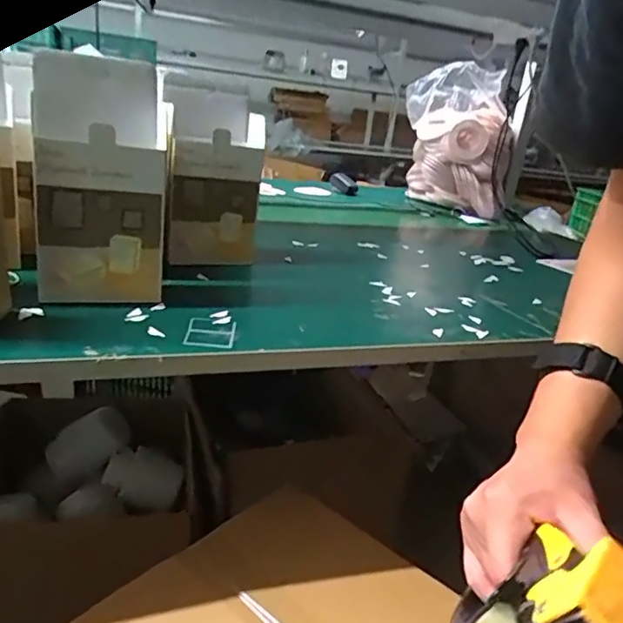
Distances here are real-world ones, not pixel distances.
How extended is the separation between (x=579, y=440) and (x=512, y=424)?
1.191 metres

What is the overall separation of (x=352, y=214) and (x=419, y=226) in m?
0.181

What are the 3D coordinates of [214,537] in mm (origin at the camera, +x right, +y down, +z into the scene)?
(-105, 245, 589)

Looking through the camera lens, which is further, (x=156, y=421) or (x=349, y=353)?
(x=156, y=421)

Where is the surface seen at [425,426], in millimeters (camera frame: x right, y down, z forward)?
(303, 308, 1446)

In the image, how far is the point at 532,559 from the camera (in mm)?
309

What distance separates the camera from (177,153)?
635mm

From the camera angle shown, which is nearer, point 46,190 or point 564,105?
point 564,105

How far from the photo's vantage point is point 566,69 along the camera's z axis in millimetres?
357

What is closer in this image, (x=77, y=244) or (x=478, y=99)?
(x=77, y=244)

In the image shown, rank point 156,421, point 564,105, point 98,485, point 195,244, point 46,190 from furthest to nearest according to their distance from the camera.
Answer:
point 156,421 > point 98,485 > point 195,244 > point 46,190 > point 564,105

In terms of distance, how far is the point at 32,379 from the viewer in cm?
43.6

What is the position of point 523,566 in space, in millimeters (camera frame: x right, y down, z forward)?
(122, 146, 311)

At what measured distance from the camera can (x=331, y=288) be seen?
2.685 ft

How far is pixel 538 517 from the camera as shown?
32.7cm

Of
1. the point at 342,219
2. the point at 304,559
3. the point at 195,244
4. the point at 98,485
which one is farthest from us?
the point at 342,219

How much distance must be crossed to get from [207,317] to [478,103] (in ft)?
3.842

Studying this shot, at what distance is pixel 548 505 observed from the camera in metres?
0.329

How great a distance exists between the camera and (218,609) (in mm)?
507

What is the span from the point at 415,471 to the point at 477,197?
702 mm

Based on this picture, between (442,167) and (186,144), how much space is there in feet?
3.218

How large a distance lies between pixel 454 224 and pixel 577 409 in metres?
1.068

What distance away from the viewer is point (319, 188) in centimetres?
149.9
